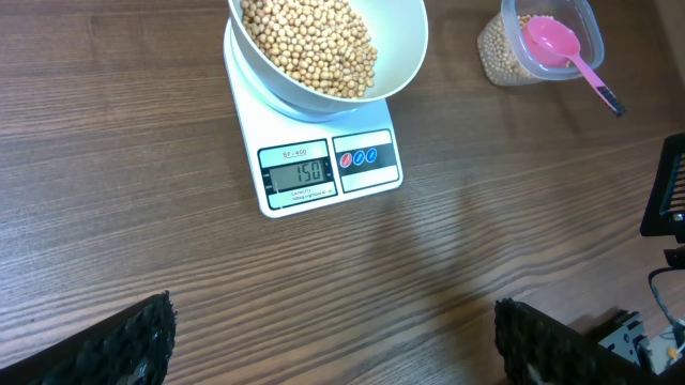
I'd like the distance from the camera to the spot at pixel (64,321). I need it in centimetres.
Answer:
24.6cm
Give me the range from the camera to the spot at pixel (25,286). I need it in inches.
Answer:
9.5in
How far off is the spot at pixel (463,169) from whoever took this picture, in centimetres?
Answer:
41.8cm
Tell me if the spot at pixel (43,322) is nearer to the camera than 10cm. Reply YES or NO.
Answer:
NO
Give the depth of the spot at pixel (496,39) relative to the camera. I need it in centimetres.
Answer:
42.4cm
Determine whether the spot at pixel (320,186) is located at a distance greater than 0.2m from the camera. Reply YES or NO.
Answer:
YES
